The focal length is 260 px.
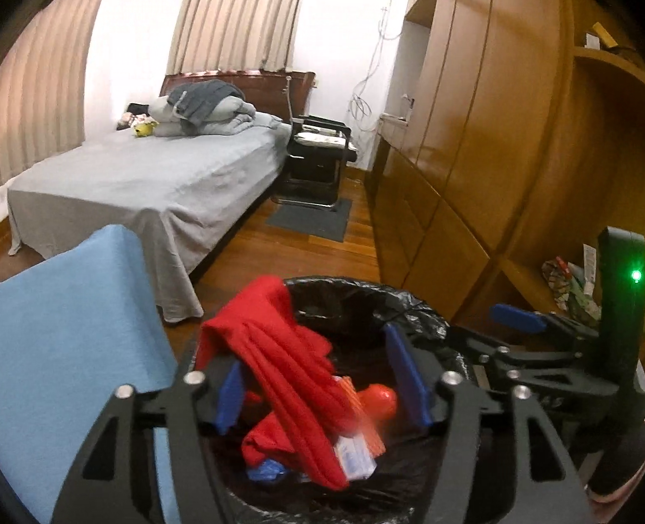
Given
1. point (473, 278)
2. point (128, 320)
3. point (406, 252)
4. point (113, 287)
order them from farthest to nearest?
point (406, 252), point (473, 278), point (113, 287), point (128, 320)

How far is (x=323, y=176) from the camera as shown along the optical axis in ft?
7.082

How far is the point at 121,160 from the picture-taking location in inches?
35.26

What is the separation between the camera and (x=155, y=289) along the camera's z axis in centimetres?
73.6

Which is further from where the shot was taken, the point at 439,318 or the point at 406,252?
the point at 406,252

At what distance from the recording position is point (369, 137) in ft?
7.616

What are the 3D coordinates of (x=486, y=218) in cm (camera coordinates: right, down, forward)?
(36.9, -9.9, 48.4)

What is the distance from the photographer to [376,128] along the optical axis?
7.409 ft

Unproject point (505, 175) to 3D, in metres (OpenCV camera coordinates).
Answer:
(0.387, -0.185, 0.418)

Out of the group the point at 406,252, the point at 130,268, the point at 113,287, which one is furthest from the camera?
the point at 406,252

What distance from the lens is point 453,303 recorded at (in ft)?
1.857

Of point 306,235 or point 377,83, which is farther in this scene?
point 377,83

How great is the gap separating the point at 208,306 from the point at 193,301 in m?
0.132

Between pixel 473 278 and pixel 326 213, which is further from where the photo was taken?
pixel 326 213

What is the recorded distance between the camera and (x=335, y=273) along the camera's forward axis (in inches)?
49.82

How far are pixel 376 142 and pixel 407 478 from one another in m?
2.513

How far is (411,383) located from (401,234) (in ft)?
3.517

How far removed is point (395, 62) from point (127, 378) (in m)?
2.795

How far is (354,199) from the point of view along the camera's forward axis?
7.040 ft

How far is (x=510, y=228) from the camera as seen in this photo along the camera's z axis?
0.408m

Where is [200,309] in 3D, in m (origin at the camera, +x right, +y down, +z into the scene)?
(-0.439, 0.168, 0.833)

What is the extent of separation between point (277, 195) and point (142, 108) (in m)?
2.268

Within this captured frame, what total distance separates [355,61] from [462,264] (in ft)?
7.842
